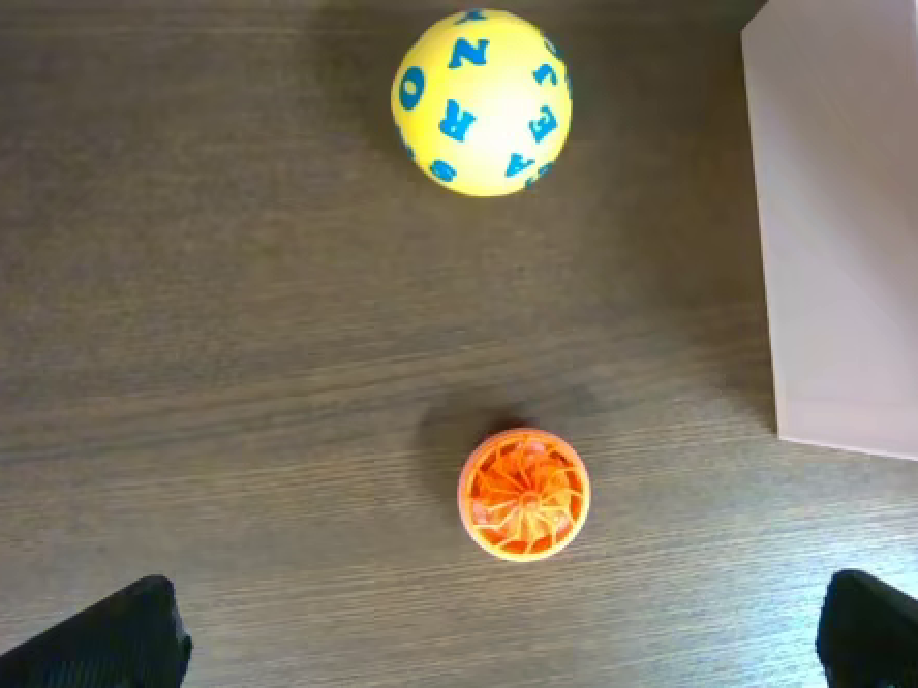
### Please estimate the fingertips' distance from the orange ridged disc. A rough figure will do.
0.16 meters

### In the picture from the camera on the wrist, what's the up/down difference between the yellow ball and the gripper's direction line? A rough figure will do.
0.06 meters up

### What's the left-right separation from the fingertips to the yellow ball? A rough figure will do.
0.01 meters to the left

